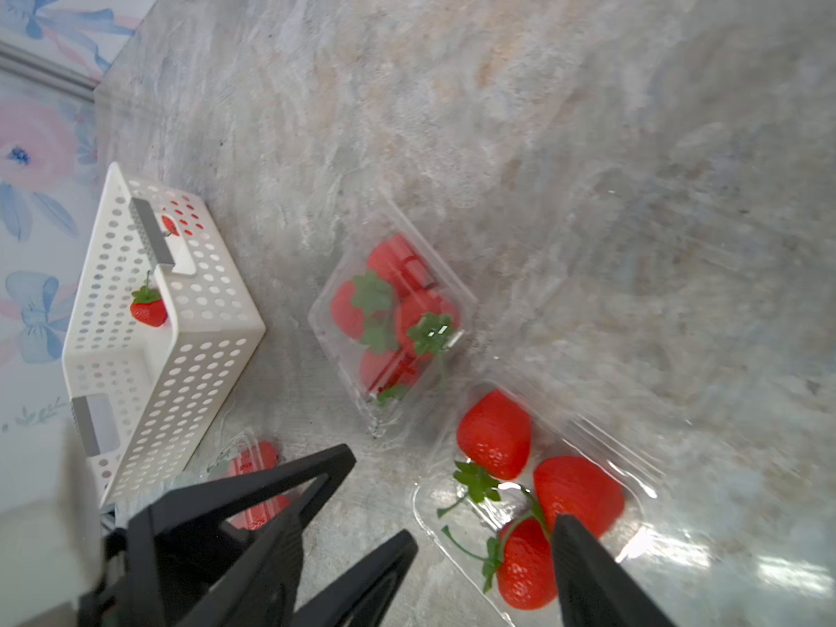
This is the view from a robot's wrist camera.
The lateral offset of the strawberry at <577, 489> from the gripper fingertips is 7 cm right.
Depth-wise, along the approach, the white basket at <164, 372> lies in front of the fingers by 19 cm.
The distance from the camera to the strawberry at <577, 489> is 17 cm.
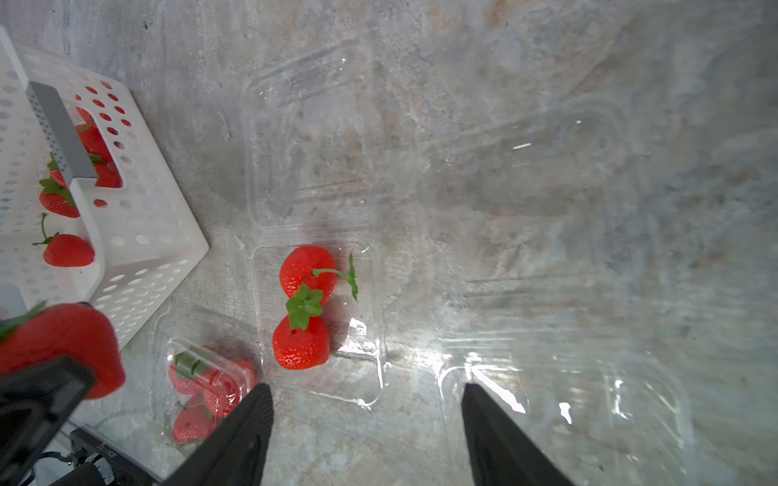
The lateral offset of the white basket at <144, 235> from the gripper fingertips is 18 cm left.
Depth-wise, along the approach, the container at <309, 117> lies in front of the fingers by 16 cm.
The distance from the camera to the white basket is 21 cm.
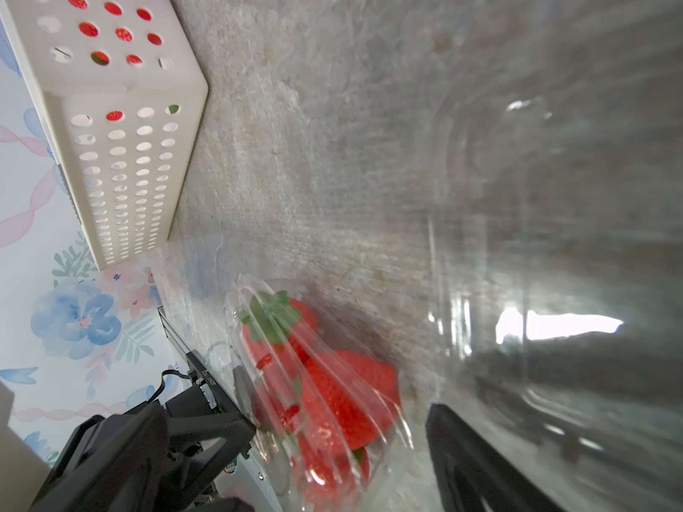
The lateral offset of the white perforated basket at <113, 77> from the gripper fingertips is 9 cm left.
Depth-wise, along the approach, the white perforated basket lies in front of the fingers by 10 cm.
